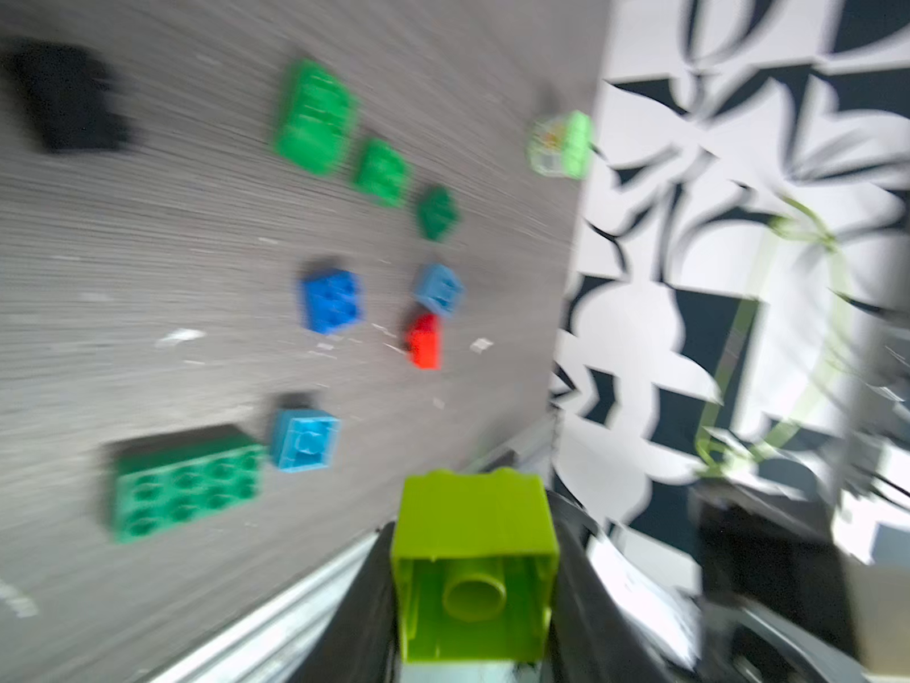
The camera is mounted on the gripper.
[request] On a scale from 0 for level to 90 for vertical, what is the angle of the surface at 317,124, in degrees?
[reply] 5
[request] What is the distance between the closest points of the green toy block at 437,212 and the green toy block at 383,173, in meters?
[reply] 0.013
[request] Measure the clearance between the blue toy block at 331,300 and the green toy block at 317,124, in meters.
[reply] 0.057
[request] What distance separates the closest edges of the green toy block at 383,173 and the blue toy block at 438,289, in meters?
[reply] 0.057
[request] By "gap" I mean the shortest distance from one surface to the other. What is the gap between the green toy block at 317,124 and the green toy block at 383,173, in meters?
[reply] 0.024
